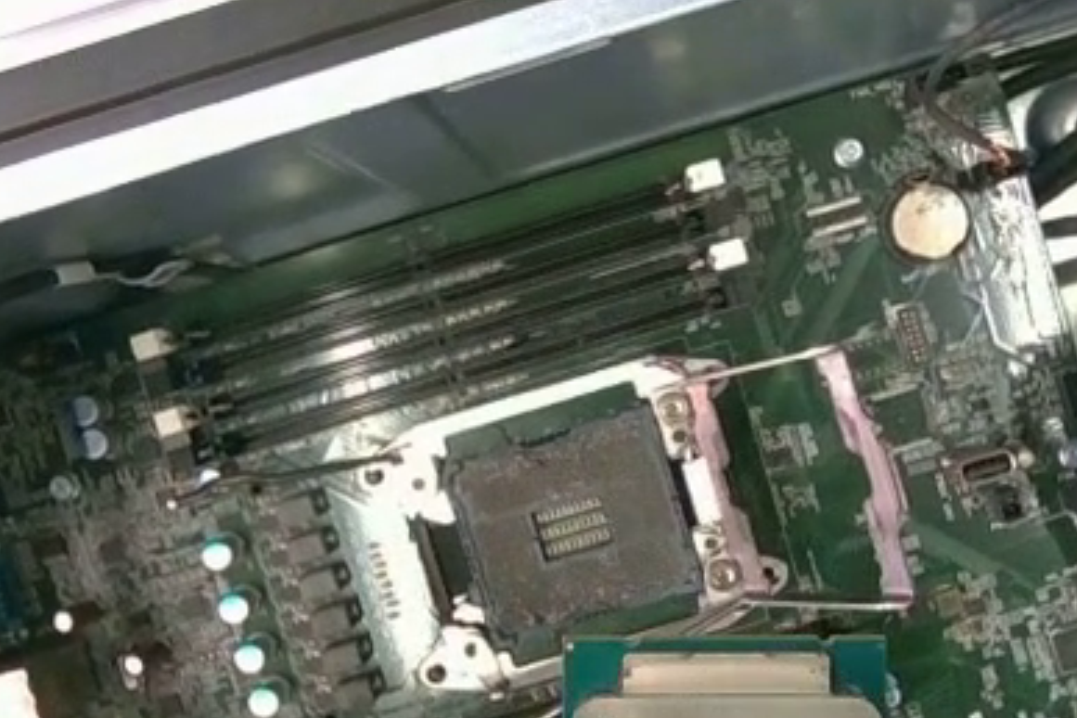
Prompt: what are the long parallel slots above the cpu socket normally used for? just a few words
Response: holding ram sticks

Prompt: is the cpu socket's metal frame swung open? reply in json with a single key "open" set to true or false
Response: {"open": true}

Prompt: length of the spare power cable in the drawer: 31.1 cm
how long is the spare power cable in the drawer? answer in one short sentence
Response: the spare power cable in the drawer is 31.1 cm long.

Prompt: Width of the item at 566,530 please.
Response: 5.9 cm.

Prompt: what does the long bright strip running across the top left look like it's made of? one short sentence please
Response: it looks like it's made of metal.

